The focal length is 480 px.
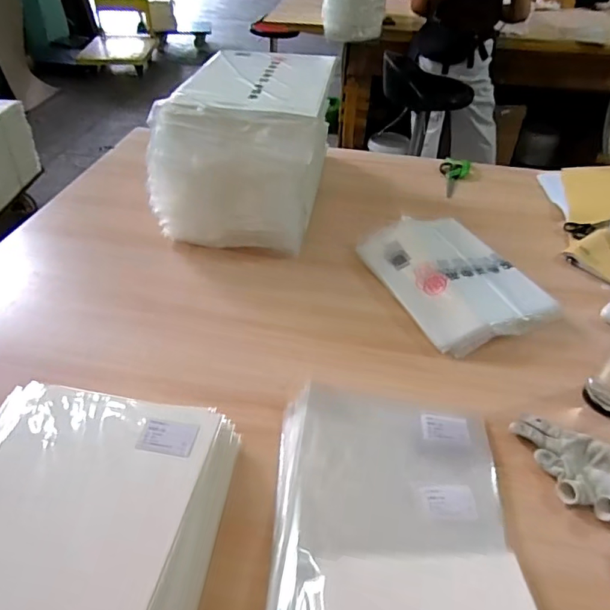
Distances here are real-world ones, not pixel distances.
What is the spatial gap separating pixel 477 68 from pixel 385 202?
1.396 meters

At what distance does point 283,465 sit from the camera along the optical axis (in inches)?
22.99

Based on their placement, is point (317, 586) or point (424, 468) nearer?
point (317, 586)

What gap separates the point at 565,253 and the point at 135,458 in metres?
0.840

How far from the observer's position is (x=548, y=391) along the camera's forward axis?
68.2 centimetres

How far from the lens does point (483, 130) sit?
2.329 meters

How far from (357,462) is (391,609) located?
0.154 m

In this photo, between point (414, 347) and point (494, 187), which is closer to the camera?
point (414, 347)

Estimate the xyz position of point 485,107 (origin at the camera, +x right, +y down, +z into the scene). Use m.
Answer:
(0.860, -0.940, 2.275)

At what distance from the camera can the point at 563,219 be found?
3.350 ft

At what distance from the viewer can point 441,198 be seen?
112.2 cm

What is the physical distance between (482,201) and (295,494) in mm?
841

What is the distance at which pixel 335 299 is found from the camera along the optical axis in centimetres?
84.4

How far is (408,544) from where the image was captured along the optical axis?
0.515 m

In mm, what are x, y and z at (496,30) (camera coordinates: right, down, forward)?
(808, -1156, 2018)

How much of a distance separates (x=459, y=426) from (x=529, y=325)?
9.42 inches

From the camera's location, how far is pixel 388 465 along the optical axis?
577 mm

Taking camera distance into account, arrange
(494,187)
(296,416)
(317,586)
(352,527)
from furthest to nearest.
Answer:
(494,187)
(296,416)
(352,527)
(317,586)

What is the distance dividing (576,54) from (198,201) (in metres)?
2.284

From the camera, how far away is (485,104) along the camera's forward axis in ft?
7.423

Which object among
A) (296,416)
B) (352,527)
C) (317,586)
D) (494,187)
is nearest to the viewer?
(317,586)

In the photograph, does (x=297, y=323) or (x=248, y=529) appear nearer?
(x=248, y=529)

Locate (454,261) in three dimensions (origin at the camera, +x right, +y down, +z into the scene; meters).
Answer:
(0.268, -0.077, 0.856)
